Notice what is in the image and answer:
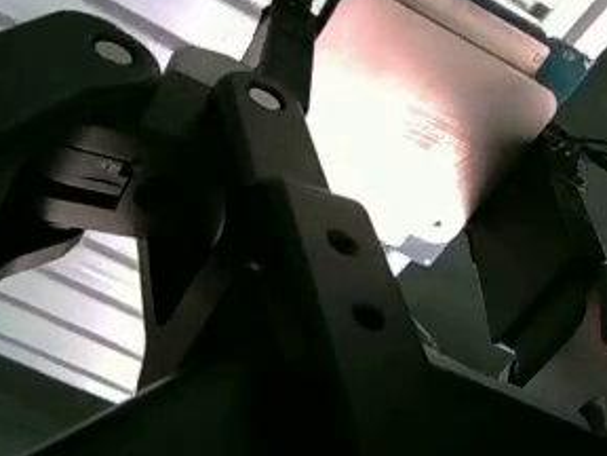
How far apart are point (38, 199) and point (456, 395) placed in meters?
0.055

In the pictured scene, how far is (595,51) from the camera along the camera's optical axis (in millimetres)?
420

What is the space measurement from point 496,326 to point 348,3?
0.058 meters

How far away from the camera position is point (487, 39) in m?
0.135

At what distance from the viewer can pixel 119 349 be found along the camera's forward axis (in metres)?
0.604

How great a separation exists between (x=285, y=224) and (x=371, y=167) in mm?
66

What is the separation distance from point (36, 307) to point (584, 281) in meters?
0.514

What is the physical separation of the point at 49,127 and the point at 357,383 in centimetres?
4.6

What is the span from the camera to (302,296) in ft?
0.258

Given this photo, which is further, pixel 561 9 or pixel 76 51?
pixel 561 9

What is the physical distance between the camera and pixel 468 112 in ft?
0.461

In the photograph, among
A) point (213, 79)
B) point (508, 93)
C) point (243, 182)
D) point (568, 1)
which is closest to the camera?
point (243, 182)

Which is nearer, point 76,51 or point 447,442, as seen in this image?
point 447,442

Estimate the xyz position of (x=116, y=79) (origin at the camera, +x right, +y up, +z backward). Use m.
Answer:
(-0.022, 0.018, -0.101)

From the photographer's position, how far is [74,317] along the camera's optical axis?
1.927 feet

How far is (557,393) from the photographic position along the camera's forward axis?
109mm

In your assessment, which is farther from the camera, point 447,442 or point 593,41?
point 593,41

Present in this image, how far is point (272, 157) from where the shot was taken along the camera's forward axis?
0.097 metres

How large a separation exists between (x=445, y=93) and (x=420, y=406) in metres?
0.078

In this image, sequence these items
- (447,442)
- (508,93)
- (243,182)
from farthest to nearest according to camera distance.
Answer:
(508,93) → (243,182) → (447,442)

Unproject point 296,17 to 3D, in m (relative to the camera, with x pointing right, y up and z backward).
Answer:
(-0.001, 0.034, -0.135)

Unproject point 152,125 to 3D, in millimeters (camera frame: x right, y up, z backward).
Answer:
(-18, 13, -104)

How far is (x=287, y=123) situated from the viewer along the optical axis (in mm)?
105
